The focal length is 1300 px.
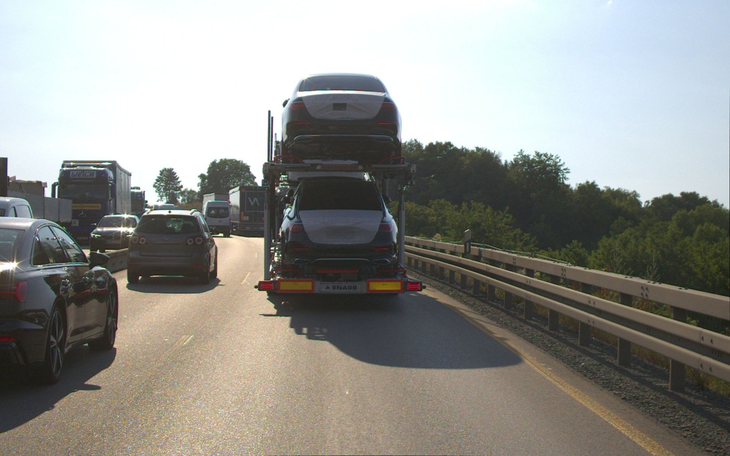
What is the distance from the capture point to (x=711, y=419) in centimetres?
978

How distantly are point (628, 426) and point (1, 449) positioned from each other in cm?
433

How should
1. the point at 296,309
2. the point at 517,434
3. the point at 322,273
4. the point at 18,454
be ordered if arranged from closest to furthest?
the point at 18,454
the point at 517,434
the point at 296,309
the point at 322,273

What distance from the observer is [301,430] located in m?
9.01

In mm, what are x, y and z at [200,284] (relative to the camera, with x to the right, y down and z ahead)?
(-3341, 1246, 26882)

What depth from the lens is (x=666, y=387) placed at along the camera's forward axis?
1151cm

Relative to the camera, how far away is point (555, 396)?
10.8 meters

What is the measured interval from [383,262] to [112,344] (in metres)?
6.74

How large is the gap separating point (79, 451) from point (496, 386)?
4.40 m

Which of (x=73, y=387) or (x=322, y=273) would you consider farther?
(x=322, y=273)

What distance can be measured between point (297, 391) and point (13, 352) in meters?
2.48

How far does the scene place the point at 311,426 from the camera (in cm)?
928

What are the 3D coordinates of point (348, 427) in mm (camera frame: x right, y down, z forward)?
(-102, 1440, 9246)

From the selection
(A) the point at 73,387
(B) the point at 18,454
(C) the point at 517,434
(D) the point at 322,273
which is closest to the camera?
(B) the point at 18,454

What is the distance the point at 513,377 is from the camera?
12093 millimetres

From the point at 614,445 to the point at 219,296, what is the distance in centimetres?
1517

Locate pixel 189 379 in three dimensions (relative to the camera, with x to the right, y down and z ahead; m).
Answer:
(-1.58, 1.41, 11.89)

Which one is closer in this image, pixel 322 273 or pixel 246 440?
pixel 246 440

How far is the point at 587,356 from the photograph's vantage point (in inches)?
551

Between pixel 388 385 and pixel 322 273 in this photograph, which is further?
pixel 322 273

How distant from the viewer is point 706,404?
411 inches

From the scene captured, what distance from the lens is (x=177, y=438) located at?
8.78m

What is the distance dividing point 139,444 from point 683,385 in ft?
16.6
